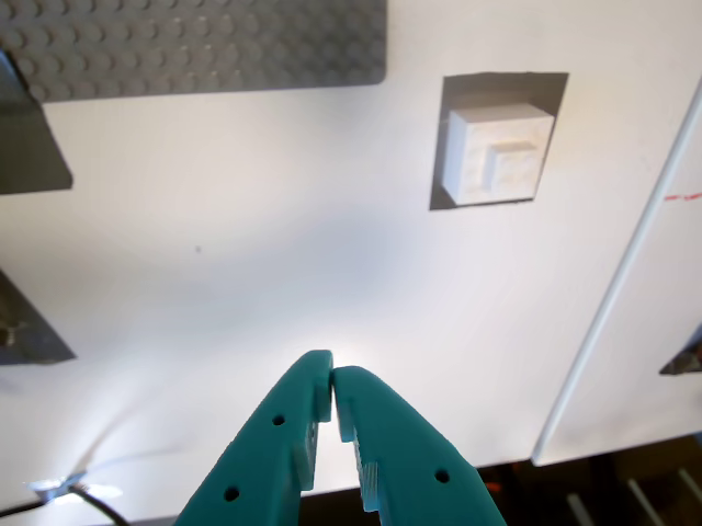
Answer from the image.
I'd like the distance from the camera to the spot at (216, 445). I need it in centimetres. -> Somewhere near 26.1 centimeters.
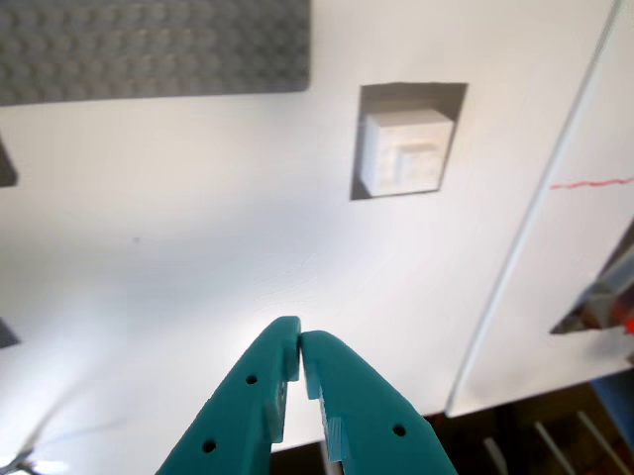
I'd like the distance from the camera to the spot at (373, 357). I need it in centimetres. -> Somewhere near 28.8 centimeters.
